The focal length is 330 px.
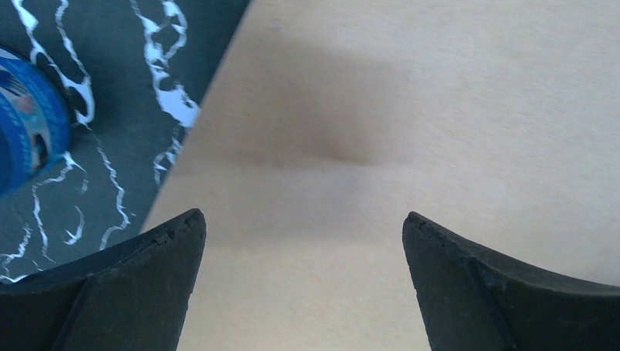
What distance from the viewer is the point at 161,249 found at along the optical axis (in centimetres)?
10.4

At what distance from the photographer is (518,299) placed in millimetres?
68

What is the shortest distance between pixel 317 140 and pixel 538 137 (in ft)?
0.384

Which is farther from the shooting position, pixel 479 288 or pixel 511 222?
pixel 511 222

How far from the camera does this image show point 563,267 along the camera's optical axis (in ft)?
0.699

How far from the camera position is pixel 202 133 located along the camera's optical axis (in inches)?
6.43

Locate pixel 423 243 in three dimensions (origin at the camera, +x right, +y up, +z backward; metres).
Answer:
(0.042, -0.025, -0.124)

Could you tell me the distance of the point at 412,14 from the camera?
0.477 ft

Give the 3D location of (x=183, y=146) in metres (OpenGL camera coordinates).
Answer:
(-0.063, 0.014, -0.166)

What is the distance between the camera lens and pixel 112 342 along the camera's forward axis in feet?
0.259

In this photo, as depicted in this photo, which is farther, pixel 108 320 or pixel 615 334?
pixel 108 320

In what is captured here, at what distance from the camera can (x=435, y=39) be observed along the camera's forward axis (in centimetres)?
15.0

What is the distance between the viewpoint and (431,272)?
116 millimetres

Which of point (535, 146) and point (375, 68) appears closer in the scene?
point (375, 68)

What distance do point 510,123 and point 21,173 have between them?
22.5cm

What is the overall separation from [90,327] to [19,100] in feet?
0.359

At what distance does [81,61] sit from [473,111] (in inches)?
7.35

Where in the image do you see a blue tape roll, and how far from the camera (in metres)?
(19,127), 0.127 metres
